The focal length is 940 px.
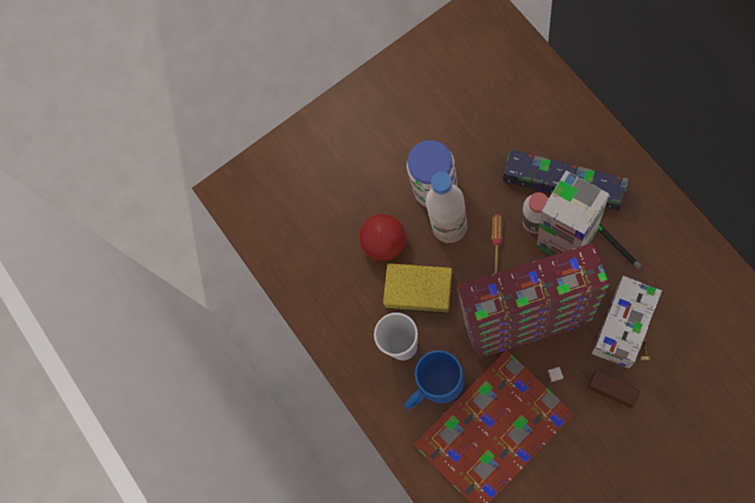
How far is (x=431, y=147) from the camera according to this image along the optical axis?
59.04 inches

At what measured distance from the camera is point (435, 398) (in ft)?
4.837

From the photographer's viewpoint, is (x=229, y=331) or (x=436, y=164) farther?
(x=229, y=331)

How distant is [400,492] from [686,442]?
83.8 cm

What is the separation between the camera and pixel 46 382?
2316 mm

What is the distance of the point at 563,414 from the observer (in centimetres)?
148.9

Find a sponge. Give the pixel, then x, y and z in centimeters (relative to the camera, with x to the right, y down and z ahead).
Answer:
(418,288), at (6.7, 6.0, 154.8)

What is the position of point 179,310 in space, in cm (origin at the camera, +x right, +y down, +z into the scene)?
(-39.6, 11.9, 188.2)

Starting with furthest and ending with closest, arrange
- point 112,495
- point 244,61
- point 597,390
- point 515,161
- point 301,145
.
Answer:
point 244,61 > point 112,495 > point 301,145 > point 515,161 > point 597,390

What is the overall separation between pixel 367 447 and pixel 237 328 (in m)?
0.432

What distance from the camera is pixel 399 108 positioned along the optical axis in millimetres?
1674

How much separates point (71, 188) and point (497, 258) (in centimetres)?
134.1

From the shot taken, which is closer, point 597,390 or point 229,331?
point 597,390

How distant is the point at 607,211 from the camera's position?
1.576 m

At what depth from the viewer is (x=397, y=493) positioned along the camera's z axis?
2.138 metres

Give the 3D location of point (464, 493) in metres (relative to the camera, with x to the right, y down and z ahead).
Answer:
(0.137, 0.381, 1.477)

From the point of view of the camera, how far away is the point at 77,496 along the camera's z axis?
223.1 cm

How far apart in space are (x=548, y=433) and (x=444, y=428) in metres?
0.164
